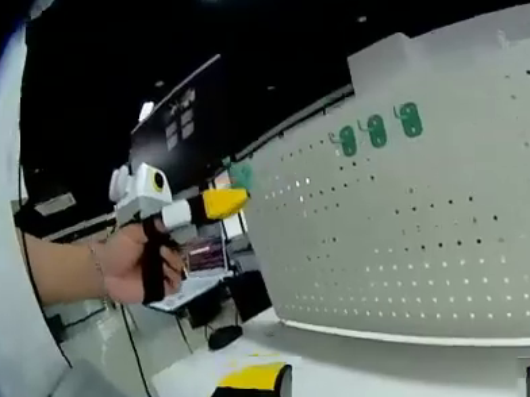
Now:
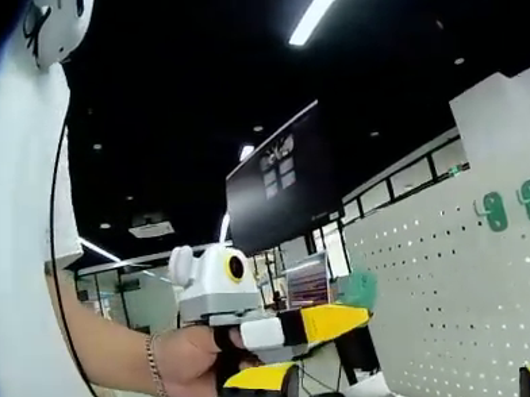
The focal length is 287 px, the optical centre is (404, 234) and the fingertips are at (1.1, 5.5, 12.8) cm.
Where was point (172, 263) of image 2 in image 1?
[113, 183]
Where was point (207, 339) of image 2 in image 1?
[138, 232]
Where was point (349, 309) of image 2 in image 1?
[235, 191]
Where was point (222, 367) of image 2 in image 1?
[147, 259]
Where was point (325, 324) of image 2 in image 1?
[219, 203]
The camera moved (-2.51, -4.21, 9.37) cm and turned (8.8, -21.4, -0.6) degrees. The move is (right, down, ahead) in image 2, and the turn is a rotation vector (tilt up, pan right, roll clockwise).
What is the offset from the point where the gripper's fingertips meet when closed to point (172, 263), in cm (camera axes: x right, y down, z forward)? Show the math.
In image 1: (113, 183)
Lens distortion: too large to triangulate
Depth by eye ≈ 19.9 cm
Right of the camera ≈ -21.4 cm
Down from the camera ≈ 2.7 cm
Offset = (right, down, depth) − fingertips = (-21.4, 2.7, 19.9) − (1.1, 5.5, 12.8) = (-22.5, -2.8, 7.1) cm
Would the fingertips close on that exact spot? no
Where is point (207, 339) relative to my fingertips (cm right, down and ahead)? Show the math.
In image 1: (138, 232)
Lens distortion: too large to triangulate
Depth by eye ≈ 18.5 cm
Right of the camera ≈ -16.4 cm
Down from the camera ≈ 8.7 cm
Offset = (right, down, depth) − fingertips = (-16.4, 8.7, 18.5) − (1.1, 5.5, 12.8) = (-17.5, 3.2, 5.7) cm
Would the fingertips close on that exact spot? no
